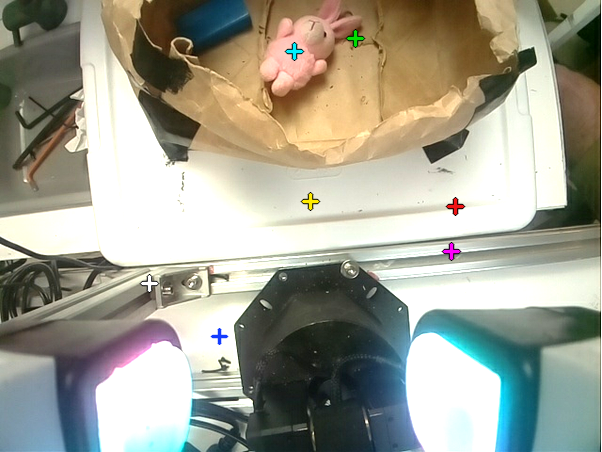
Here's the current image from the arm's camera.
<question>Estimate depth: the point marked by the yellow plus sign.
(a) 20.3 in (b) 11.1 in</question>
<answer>b</answer>
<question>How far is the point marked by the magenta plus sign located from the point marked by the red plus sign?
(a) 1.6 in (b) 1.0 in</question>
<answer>a</answer>
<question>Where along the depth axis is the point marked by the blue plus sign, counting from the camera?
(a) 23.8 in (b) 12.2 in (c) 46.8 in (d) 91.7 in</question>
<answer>b</answer>
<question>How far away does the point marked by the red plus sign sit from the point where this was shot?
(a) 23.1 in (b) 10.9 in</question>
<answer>b</answer>
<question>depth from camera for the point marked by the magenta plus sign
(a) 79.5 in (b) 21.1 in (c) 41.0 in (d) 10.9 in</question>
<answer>d</answer>
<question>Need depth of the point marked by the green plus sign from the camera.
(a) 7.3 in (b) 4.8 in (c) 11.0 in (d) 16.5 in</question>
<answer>c</answer>
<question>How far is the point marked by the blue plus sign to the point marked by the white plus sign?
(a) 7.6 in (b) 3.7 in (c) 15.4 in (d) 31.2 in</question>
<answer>b</answer>
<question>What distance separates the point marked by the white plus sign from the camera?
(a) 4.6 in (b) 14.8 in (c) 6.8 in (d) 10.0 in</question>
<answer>d</answer>
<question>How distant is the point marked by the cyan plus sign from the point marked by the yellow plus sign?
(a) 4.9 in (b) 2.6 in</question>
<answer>a</answer>
